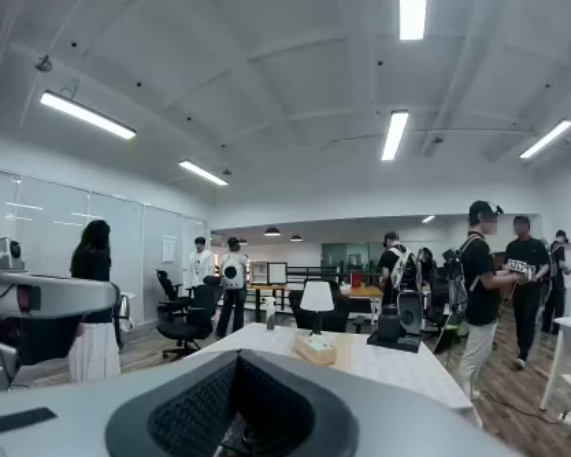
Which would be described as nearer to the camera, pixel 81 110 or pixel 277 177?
pixel 81 110

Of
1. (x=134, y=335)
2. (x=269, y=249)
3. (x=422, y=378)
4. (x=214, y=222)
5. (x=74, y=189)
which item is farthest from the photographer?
(x=269, y=249)

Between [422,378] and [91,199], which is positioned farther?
[91,199]

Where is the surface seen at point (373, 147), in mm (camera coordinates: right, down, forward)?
(1885, -1731, 4299)

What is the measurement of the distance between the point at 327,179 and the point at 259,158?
1574 mm

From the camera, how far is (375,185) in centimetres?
433.3

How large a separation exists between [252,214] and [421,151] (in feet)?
13.091

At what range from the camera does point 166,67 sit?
6.886 feet

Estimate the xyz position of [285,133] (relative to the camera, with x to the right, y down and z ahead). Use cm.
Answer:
(4.1, -186.3, 396.3)

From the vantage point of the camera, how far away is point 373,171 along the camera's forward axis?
4.396 metres

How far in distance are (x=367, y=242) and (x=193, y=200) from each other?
18.247 ft

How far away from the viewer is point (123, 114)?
8.225ft

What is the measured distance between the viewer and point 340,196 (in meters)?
4.494

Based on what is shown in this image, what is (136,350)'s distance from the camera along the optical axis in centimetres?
201.9

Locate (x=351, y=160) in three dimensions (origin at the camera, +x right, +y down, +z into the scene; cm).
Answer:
(146.3, -149.1, 454.8)

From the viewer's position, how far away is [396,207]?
13.620ft

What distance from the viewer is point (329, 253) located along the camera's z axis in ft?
23.646

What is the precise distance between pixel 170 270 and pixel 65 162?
284.0 cm

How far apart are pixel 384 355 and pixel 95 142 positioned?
449.1 cm

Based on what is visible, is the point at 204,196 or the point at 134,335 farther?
the point at 204,196

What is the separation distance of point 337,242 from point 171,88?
6.365m

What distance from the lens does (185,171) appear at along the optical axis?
4.444 metres

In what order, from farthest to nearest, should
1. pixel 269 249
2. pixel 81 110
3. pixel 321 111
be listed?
1. pixel 269 249
2. pixel 321 111
3. pixel 81 110
